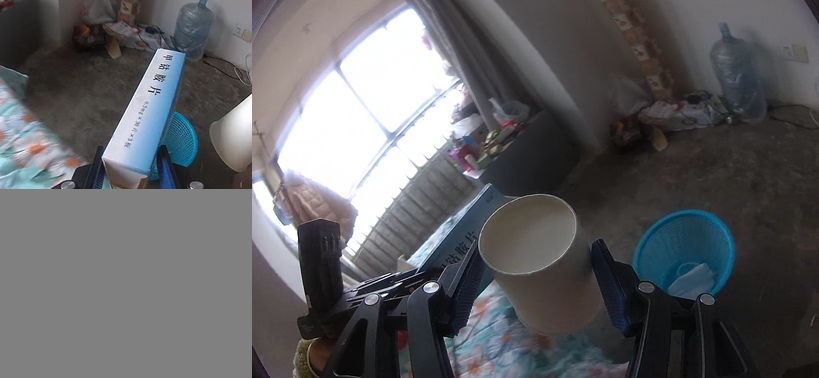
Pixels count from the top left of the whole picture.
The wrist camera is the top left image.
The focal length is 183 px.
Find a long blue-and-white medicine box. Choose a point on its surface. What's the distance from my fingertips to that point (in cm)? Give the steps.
Where the fingertips would meet: pixel (128, 156), depth ≈ 13.1 cm
Long blue-and-white medicine box: pixel (148, 113), depth ≈ 11.3 cm
Ahead = object depth - fingertip depth = 11.3 - 13.1 = -1.8 cm
Right of the fingertips ≈ 1.2 cm
Down from the fingertips ≈ -3.2 cm
Total distance = √(ahead² + right² + down²) = √((-1.8)² + 1.2² + (-3.2)²) = 3.9 cm
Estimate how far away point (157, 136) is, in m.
0.10
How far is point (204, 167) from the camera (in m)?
0.76
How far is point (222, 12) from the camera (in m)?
1.14
